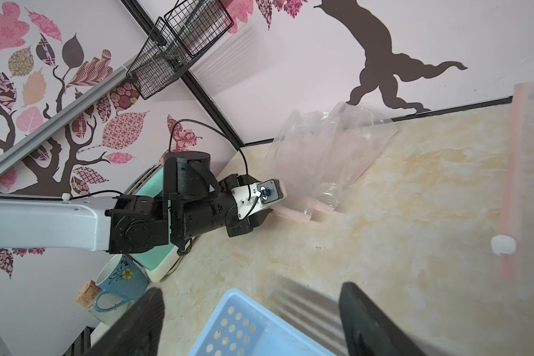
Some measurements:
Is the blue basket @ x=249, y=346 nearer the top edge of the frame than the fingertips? No.
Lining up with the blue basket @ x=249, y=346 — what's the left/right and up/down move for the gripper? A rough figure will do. Left 4 mm / down 256 mm.
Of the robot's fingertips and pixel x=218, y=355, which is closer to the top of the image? The robot's fingertips.
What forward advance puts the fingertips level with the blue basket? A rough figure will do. Roughly 118 mm.
